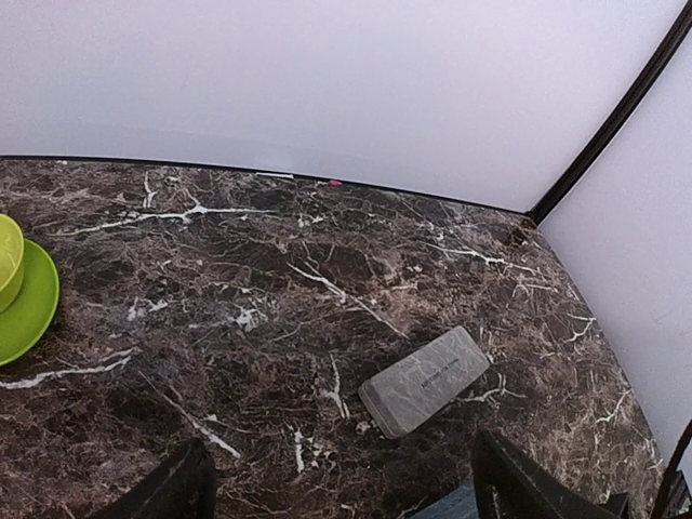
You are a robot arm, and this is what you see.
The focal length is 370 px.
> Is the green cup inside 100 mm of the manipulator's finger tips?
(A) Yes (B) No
(B) No
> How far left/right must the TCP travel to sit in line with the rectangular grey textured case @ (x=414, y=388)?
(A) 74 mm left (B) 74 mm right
(B) 74 mm right
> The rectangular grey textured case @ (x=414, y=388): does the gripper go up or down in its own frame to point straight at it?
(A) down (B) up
(A) down
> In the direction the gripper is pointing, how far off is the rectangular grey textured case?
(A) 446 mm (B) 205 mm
(B) 205 mm
